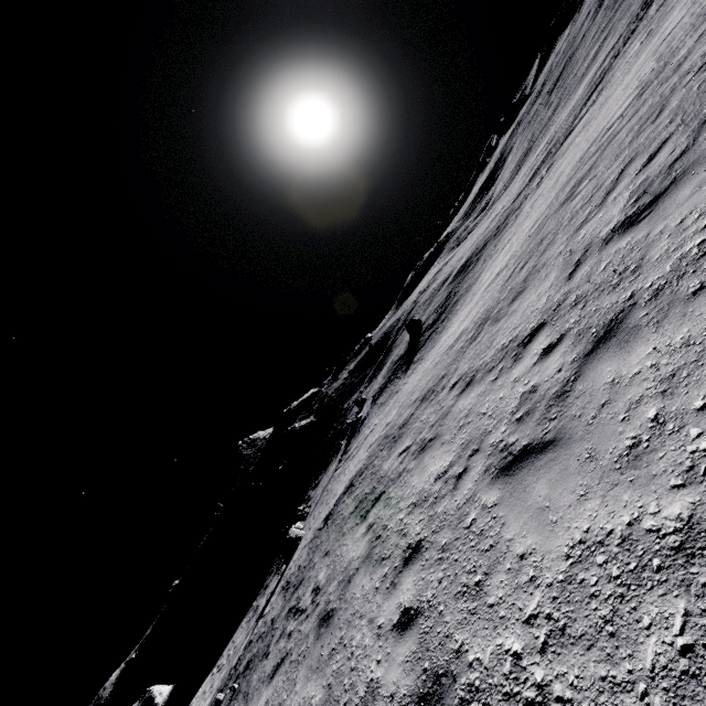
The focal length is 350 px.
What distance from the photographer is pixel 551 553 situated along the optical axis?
2883mm

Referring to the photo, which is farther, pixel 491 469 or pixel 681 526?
pixel 491 469

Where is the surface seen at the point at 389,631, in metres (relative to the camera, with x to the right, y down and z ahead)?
(0.47, 3.56, 4.51)

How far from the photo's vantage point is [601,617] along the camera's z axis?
2209mm

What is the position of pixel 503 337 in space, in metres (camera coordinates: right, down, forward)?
(3.32, -0.35, 7.78)

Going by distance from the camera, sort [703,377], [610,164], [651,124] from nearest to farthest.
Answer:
[703,377], [651,124], [610,164]

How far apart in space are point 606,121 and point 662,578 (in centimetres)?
1610

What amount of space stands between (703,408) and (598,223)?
17.9 ft

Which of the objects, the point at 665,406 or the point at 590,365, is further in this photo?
the point at 590,365

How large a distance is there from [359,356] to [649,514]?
60.0 metres

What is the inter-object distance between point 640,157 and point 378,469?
1009cm

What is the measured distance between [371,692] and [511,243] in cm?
1743

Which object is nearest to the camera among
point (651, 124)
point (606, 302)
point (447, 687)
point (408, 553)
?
point (447, 687)

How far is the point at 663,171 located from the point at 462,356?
19.7 ft

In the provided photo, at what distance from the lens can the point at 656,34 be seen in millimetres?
14312

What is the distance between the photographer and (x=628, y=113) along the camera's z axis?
9812mm

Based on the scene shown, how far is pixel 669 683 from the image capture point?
5.66 ft

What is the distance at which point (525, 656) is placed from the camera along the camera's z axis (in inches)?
99.5

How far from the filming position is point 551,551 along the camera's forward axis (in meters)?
2.90

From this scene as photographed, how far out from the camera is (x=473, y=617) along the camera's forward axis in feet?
10.7

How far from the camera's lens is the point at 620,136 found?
898 centimetres

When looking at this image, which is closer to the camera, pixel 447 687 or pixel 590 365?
pixel 447 687

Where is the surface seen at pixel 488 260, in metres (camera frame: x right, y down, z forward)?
(8.09, -5.52, 21.14)
